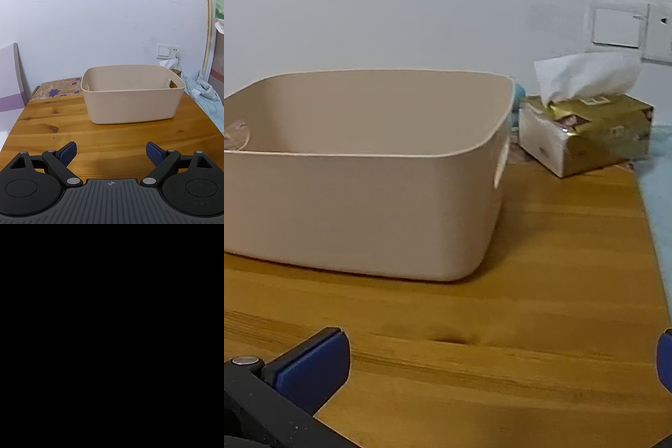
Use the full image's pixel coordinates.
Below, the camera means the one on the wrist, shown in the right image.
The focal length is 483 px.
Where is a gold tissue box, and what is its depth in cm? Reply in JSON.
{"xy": [586, 139], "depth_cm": 51.4}
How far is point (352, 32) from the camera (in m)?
0.68
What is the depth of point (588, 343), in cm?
32.9
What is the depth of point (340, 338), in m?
0.12
